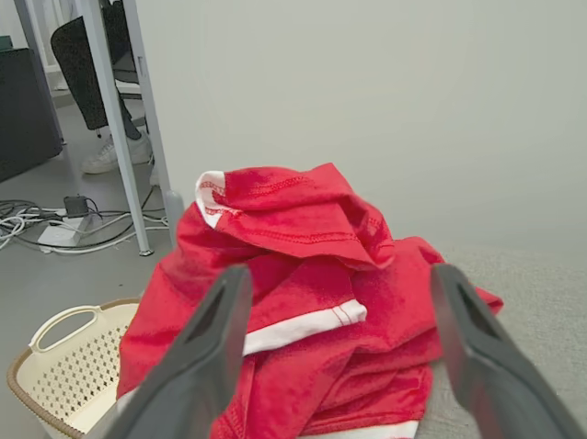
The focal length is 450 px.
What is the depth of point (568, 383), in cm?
28.2
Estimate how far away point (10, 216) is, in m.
1.468
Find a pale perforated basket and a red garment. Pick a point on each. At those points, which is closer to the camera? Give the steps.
Pale perforated basket: at (62, 376), depth ≈ 70.8 cm
Red garment: at (344, 342), depth ≈ 25.1 cm
Comparison: 25.1 < 70.8
Closer to the camera: red garment
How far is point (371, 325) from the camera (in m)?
0.267
